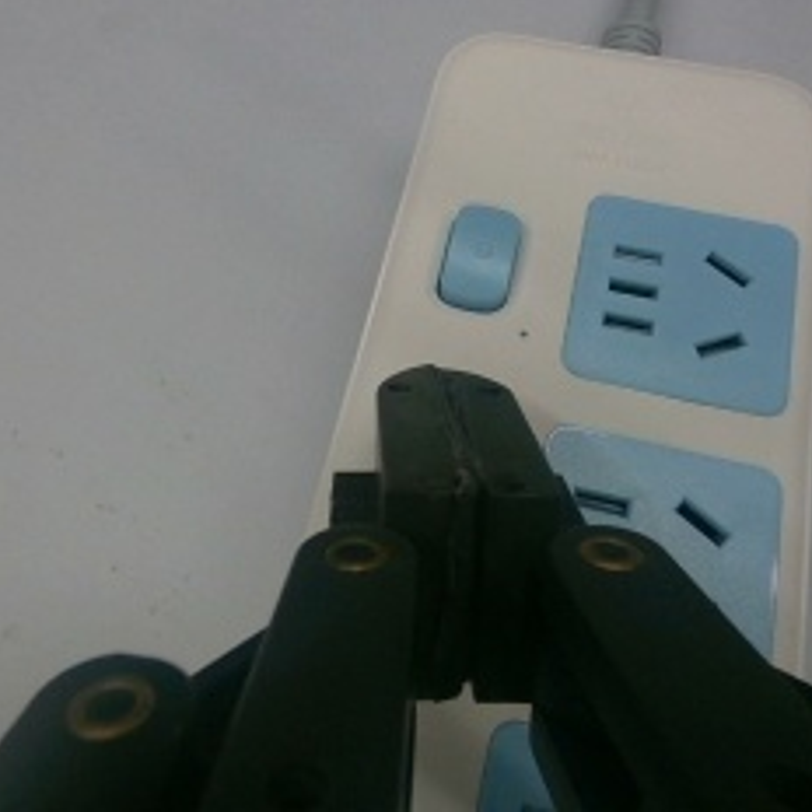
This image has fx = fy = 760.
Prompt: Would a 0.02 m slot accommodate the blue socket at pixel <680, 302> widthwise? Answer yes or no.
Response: No

